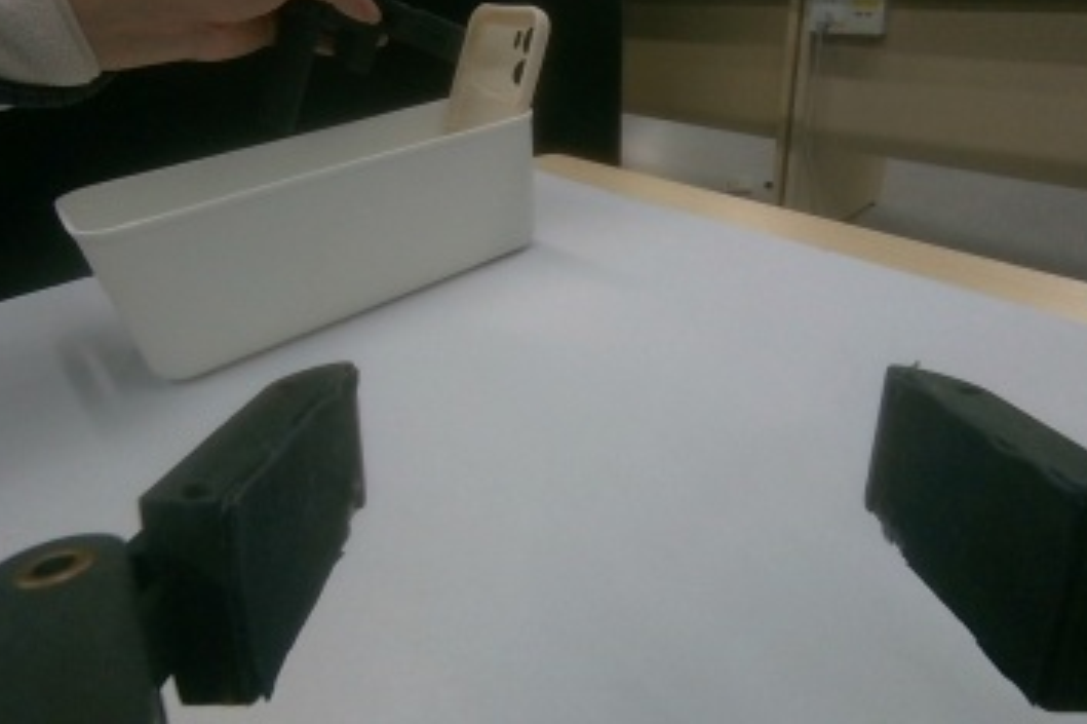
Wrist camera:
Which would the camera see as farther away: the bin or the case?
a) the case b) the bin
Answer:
a)
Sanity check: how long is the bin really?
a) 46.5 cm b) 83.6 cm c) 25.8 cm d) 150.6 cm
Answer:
c)
